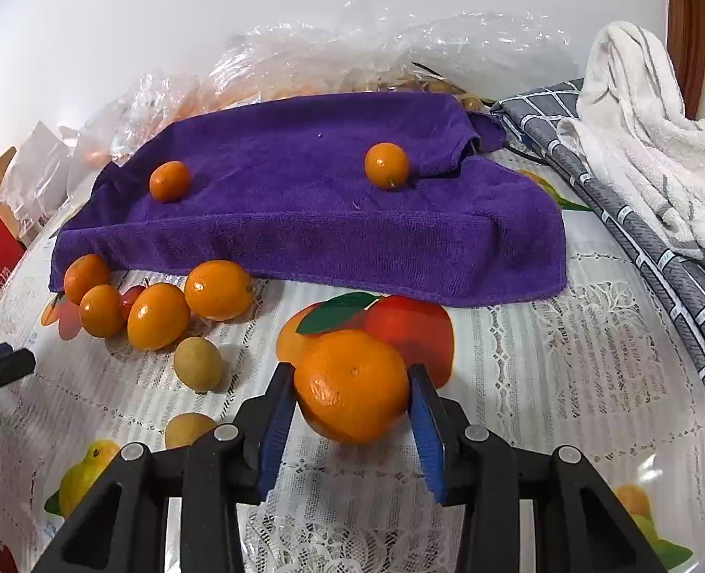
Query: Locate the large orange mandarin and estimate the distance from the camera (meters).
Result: (x=351, y=386), 0.095m
